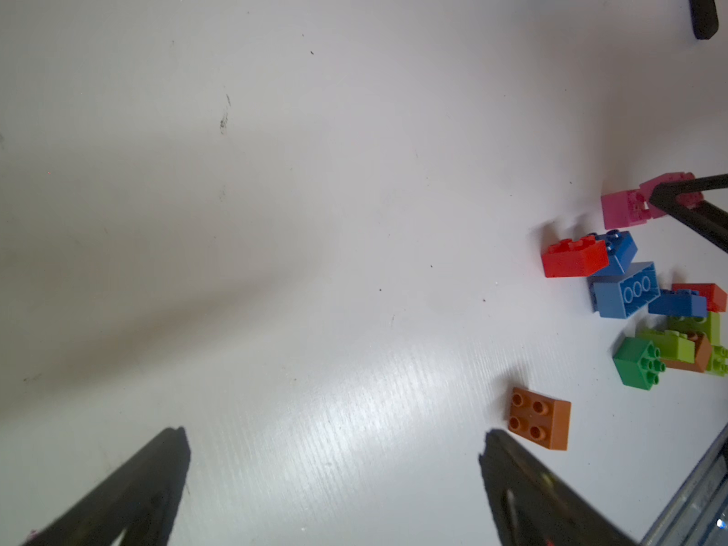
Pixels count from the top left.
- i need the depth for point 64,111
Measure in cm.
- 12.4 cm
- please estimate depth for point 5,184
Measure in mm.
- 114 mm
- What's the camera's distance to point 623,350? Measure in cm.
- 31.9 cm
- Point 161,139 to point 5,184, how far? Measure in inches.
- 2.5 in
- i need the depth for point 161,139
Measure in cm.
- 14.2 cm
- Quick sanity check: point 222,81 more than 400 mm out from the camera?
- no
